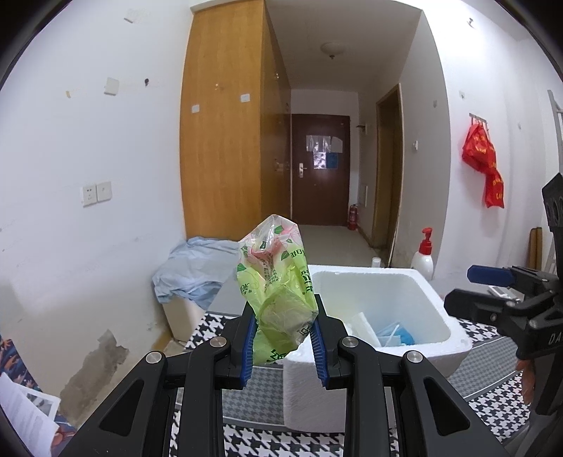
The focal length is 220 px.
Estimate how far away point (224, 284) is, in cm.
56.8
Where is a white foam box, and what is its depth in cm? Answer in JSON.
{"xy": [390, 295], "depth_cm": 28.3}
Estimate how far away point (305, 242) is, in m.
3.08
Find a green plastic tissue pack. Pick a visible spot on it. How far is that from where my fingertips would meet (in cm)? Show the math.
Where the fingertips would meet: pixel (282, 300), depth ≈ 13.1 cm
Green plastic tissue pack: pixel (272, 272), depth ≈ 11.4 cm
Forward = object depth - fingertip depth = 11.4 - 13.1 = -1.7 cm
Right of the fingertips ≈ -0.5 cm
Down from the fingertips ≈ -2.0 cm
Distance = √(forward² + right² + down²) = √((-1.7)² + (-0.5)² + (-2.0)²) = 2.7 cm
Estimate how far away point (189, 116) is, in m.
1.22
